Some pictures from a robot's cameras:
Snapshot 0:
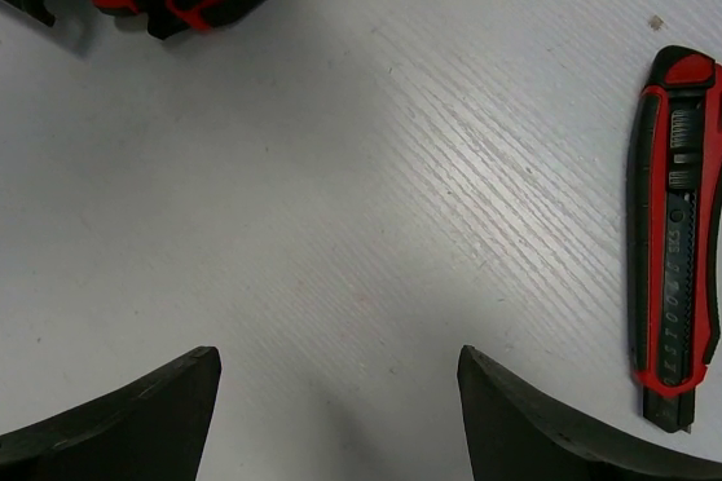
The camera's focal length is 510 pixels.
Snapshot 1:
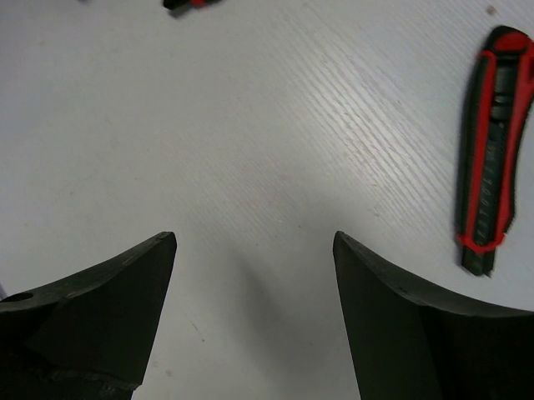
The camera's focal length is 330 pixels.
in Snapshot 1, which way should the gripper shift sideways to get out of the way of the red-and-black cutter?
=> Left
